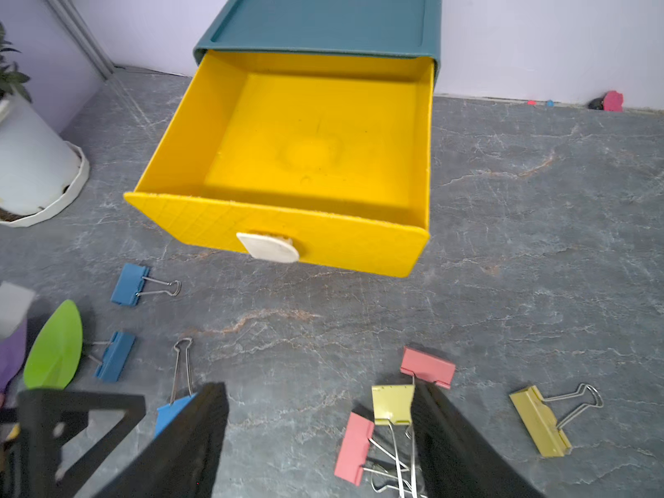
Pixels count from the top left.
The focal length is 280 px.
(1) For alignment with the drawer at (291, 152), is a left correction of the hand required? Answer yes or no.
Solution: yes
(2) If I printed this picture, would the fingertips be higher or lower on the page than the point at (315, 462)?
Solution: higher
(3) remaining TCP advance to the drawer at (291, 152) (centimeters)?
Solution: 19.0cm
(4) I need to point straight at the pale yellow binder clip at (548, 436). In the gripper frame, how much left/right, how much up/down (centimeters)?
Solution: right by 21.0cm; down by 17.4cm
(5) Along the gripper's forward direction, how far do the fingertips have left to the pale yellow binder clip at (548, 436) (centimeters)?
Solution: 9.3cm
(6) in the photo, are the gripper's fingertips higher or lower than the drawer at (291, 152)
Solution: lower
